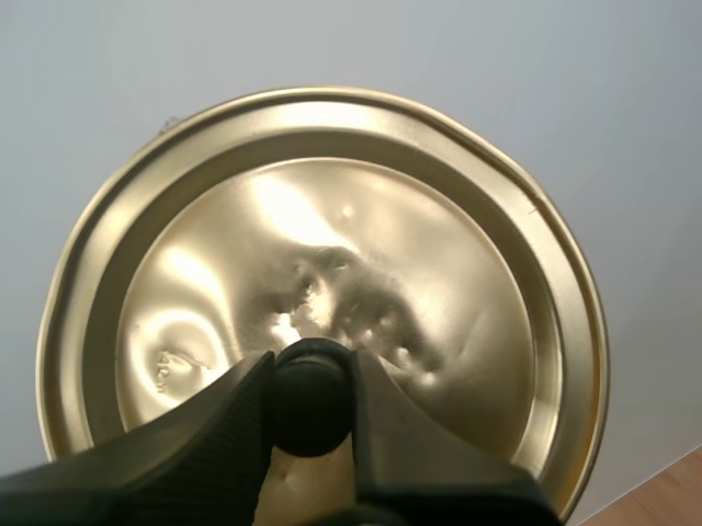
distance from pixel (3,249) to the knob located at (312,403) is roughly 35.0 cm
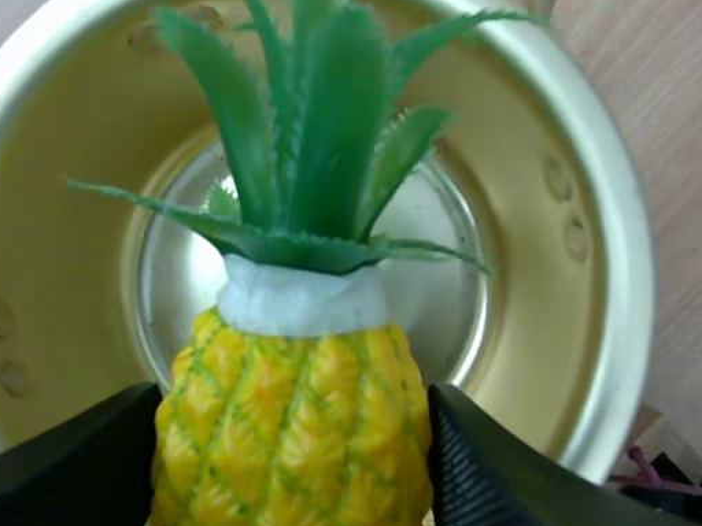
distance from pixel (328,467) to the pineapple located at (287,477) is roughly 0.7 cm
